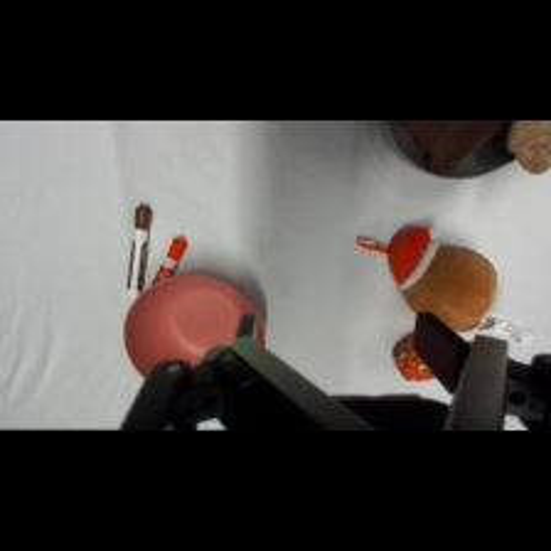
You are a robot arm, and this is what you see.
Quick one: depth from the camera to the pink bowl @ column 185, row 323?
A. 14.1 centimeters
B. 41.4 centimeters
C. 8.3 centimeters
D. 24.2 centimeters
B.

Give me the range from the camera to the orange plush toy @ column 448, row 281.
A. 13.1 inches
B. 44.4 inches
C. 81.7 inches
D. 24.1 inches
A.

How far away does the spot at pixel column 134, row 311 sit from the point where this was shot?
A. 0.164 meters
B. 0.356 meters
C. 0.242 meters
B.

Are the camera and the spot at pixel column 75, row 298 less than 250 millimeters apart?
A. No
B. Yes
A.

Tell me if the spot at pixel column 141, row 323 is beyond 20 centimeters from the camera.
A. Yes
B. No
A.

